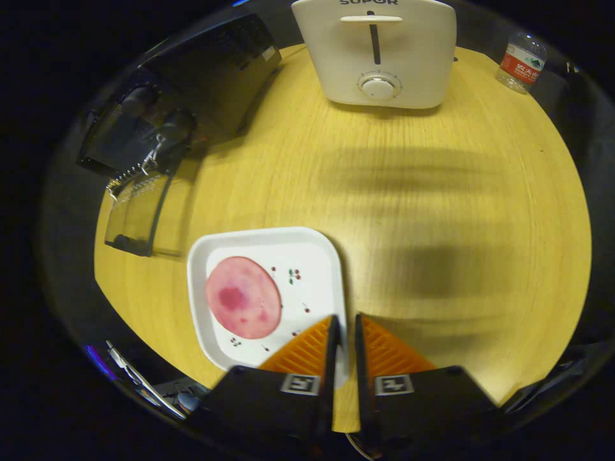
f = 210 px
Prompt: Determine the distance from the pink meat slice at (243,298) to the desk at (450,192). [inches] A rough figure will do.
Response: 8 in

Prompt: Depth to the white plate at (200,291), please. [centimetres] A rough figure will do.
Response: 18 cm

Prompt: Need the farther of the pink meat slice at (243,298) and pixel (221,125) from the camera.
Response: pixel (221,125)

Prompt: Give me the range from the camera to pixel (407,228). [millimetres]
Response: 141 mm

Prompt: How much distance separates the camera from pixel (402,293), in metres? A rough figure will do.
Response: 0.13 m

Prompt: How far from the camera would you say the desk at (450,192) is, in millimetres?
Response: 134 mm

